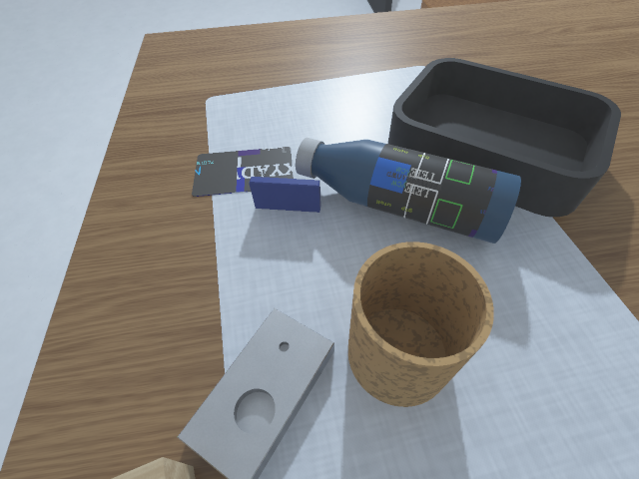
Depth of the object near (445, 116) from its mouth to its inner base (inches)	1.3
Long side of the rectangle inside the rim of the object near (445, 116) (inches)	5.9
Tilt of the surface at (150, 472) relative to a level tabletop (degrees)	0
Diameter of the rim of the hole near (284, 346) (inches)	0.2
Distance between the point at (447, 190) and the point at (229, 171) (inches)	7.3
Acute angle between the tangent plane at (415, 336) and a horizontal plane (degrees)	0
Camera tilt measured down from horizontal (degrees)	53
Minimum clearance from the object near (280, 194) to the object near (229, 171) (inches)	0.5
